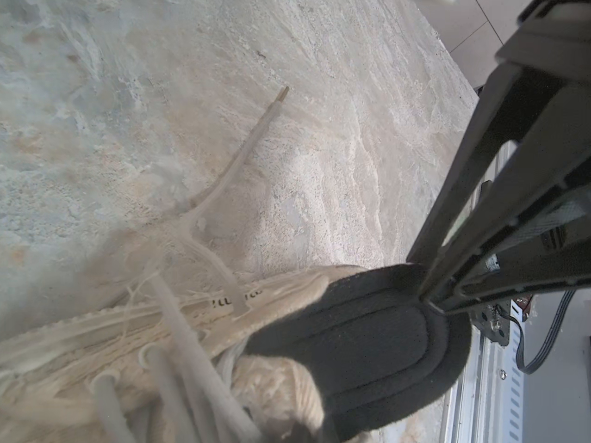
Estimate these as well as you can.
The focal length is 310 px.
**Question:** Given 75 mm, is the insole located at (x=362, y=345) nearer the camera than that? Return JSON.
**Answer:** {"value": false}

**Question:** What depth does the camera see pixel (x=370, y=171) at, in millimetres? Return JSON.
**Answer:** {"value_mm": 290}

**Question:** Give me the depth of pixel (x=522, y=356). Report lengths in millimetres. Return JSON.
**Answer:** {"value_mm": 339}

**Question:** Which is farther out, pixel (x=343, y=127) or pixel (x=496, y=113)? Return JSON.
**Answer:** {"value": "pixel (x=343, y=127)"}

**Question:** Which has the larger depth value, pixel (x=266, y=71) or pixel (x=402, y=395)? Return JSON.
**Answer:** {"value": "pixel (x=266, y=71)"}

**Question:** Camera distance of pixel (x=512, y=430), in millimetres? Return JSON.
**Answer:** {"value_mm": 291}

